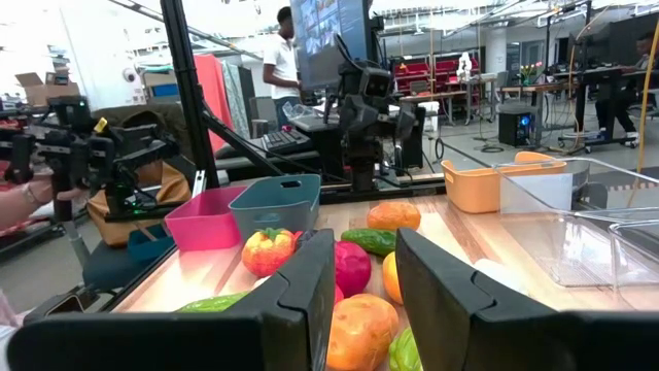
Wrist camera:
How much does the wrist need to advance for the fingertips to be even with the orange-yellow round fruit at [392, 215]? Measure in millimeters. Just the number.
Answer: 395
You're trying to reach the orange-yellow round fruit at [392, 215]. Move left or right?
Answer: right
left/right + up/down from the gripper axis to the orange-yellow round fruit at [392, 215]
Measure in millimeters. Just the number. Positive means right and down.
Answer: (85, 177)
